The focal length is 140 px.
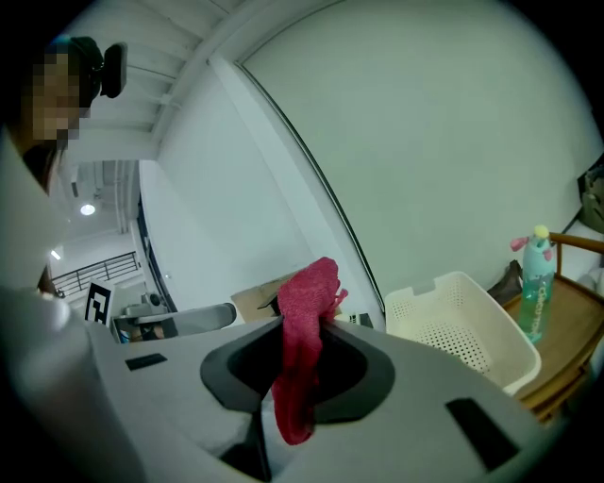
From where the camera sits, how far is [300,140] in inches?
23.72

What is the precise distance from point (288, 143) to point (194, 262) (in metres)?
1.04

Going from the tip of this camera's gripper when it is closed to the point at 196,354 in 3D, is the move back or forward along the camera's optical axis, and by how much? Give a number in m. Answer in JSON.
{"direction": "back", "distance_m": 0.062}

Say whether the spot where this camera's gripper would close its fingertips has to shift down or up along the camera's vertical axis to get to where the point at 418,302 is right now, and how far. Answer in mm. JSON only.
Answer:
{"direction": "down", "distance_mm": 132}

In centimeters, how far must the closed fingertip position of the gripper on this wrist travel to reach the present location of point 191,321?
10.8

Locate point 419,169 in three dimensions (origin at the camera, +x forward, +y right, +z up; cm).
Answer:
(43.5, 46.9, 30.0)

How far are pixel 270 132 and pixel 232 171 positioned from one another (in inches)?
10.77

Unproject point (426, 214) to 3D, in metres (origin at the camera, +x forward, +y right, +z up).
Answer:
(0.461, 0.499, 0.120)

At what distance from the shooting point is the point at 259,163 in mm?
529

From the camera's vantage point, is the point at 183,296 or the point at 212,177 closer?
the point at 212,177

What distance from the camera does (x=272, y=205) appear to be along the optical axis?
540mm

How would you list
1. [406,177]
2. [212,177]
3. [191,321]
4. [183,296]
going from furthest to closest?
[183,296], [212,177], [406,177], [191,321]

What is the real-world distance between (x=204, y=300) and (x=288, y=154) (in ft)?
4.02

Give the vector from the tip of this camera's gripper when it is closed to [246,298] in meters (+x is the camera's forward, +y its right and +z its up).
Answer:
(0.586, -0.284, -0.233)

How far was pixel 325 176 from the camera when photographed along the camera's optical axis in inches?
23.62

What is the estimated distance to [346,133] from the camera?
1.696ft

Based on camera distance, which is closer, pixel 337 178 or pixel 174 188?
pixel 337 178

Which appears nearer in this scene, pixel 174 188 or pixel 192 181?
pixel 192 181

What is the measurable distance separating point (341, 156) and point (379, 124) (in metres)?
0.22

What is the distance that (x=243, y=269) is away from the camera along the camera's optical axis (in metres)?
0.68

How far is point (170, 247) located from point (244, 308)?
1.20 m

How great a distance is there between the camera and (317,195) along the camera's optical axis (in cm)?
47.8

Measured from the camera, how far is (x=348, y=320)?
0.38 m

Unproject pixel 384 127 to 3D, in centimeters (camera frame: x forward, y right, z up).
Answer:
(44.8, 34.5, 49.0)

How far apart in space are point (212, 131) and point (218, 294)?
3.398 ft

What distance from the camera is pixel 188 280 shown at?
1.08m

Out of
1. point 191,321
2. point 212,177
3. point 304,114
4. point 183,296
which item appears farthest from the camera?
point 183,296
